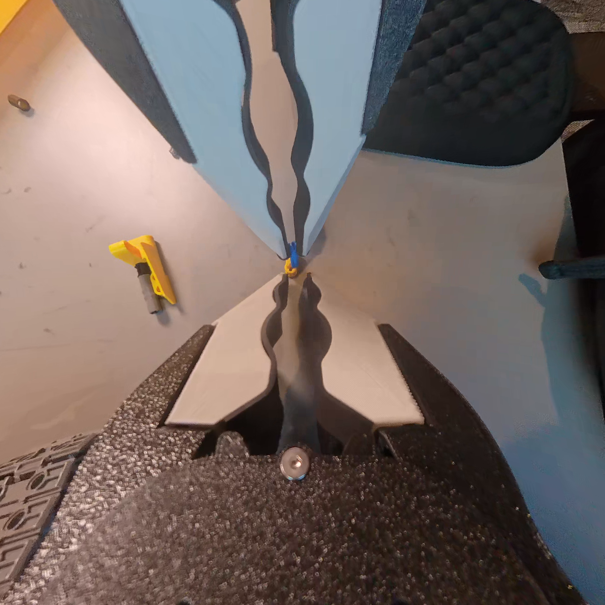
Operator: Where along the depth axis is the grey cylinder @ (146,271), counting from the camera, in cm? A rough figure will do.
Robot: ~15 centimeters
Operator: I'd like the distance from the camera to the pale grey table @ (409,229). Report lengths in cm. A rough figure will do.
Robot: ~16 centimeters
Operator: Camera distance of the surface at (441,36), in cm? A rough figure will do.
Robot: ~17 centimeters
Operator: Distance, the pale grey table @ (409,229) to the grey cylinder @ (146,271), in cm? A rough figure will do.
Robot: ~17 centimeters
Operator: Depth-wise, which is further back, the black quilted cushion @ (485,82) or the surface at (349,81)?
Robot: the black quilted cushion @ (485,82)
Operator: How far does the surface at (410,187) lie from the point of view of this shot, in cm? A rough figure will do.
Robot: ~17 centimeters
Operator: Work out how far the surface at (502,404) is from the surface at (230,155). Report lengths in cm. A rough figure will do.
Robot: ~18 centimeters
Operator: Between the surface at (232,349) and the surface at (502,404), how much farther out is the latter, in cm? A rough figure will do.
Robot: ~6 centimeters
